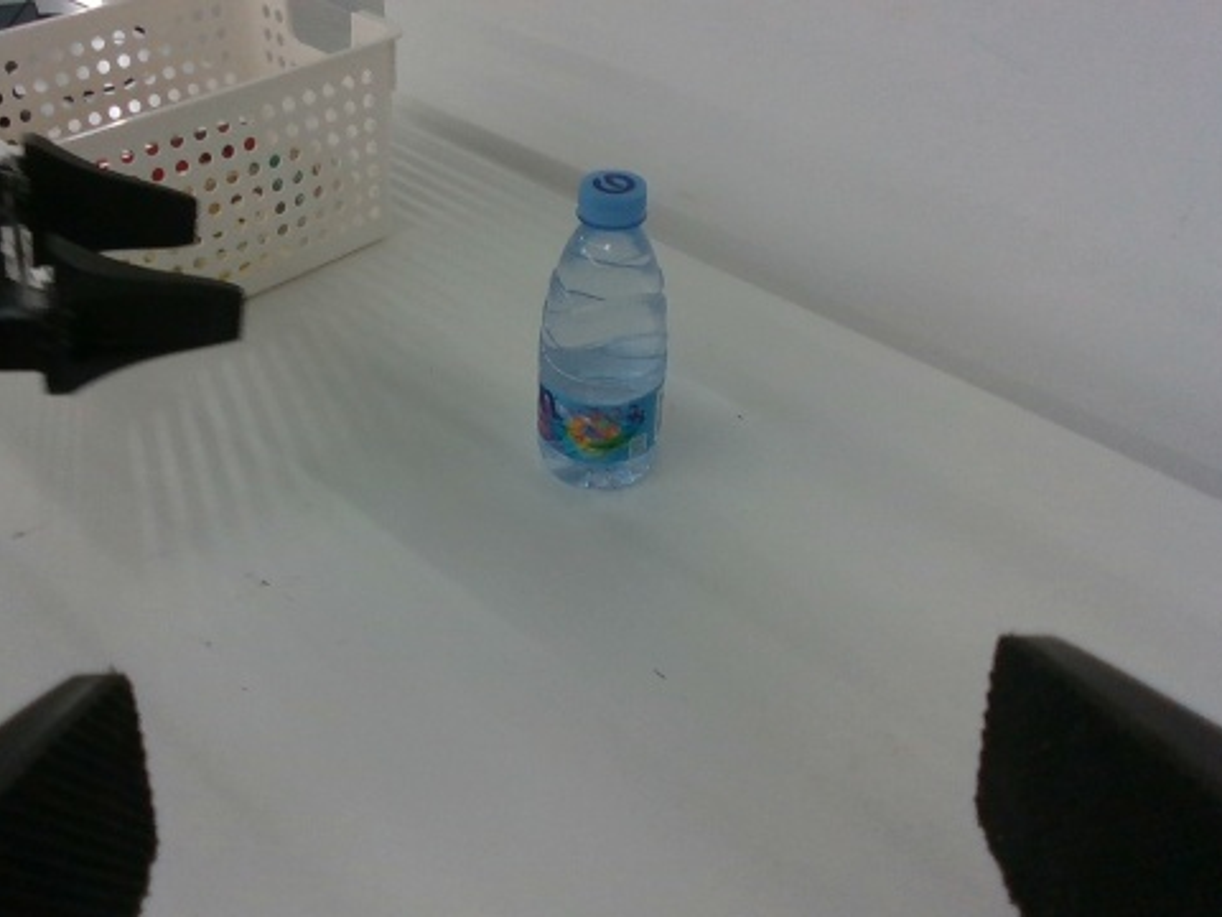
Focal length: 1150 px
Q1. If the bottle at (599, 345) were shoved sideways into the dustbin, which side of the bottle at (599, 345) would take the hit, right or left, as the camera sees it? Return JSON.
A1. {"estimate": "left"}

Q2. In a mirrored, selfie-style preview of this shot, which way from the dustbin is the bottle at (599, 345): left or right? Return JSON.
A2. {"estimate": "left"}

